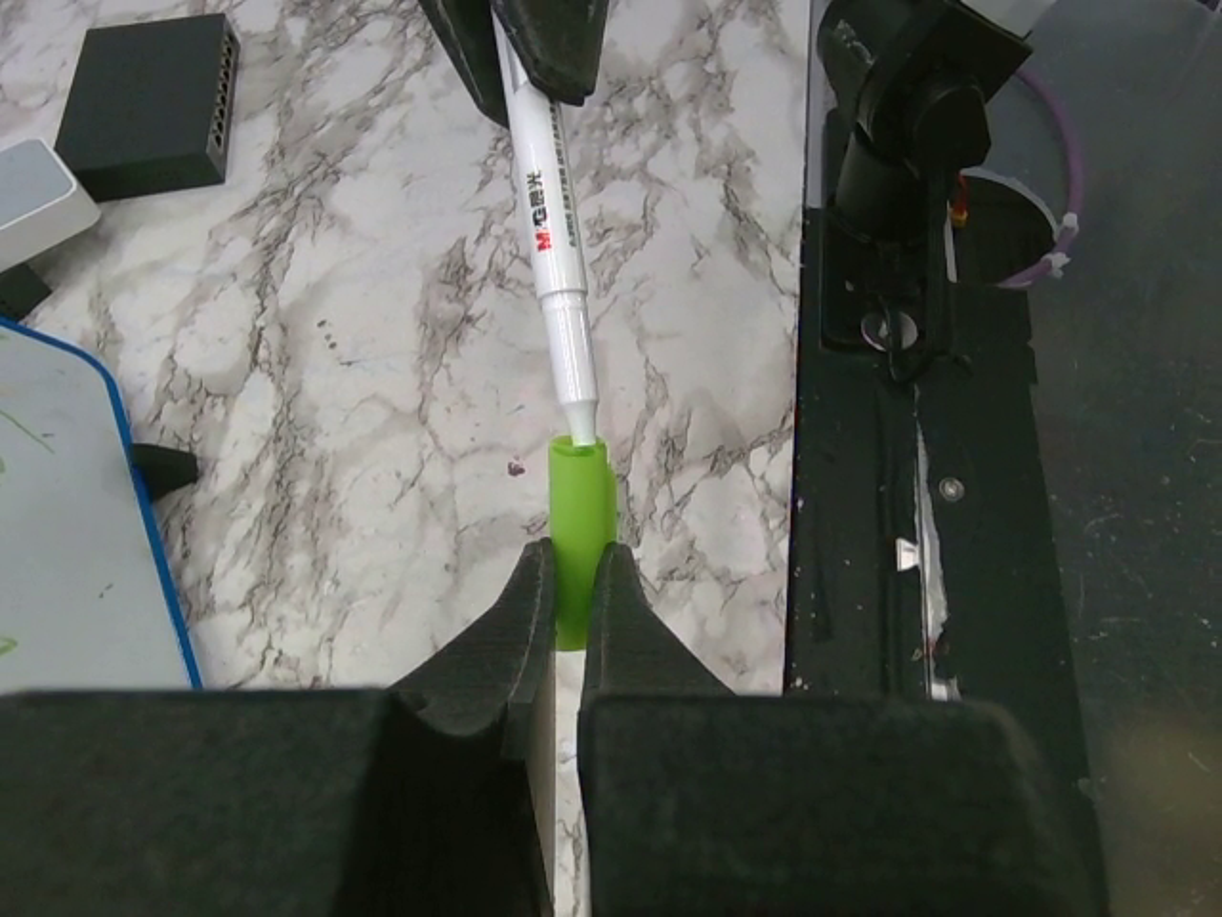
Tip to tip, the white marker measures about 0.070 meters.
Measured from the camera, the white marker is 0.140 meters away.
Straight-line distance, the white marker at column 537, row 128 to the green cap at column 579, row 472: 0.065 meters.
